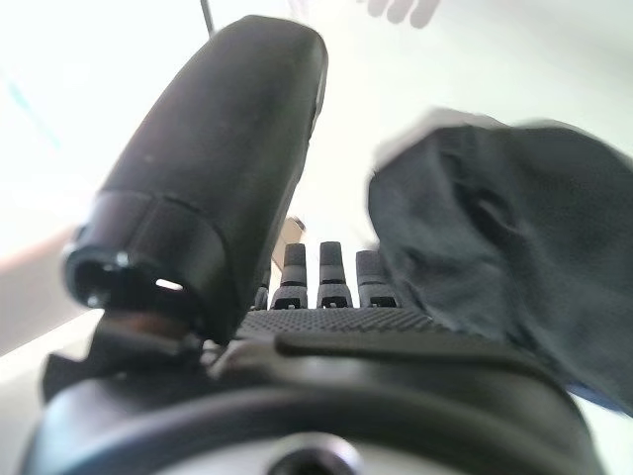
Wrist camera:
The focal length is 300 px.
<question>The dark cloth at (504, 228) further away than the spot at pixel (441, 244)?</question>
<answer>no</answer>
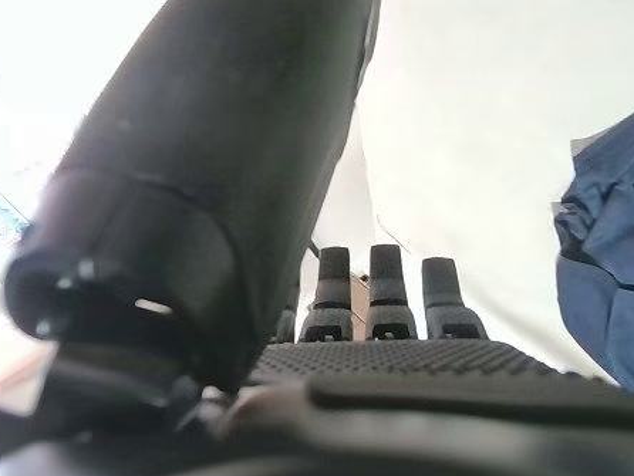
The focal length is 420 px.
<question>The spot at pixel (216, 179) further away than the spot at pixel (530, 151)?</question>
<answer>no</answer>
